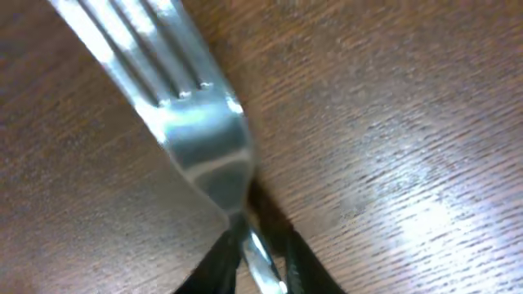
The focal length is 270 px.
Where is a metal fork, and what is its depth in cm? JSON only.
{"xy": [139, 35], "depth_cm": 7.2}
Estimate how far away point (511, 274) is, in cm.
9.9
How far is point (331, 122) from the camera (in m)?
0.082
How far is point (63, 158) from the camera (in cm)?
8.8
